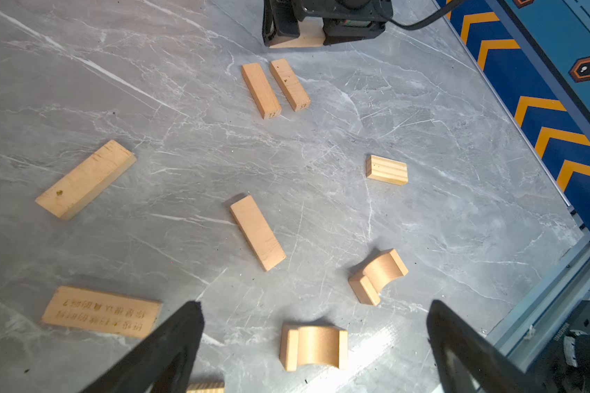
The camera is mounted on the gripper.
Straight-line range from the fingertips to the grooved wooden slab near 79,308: 21 centimeters.
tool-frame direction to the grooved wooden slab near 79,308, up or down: Down.
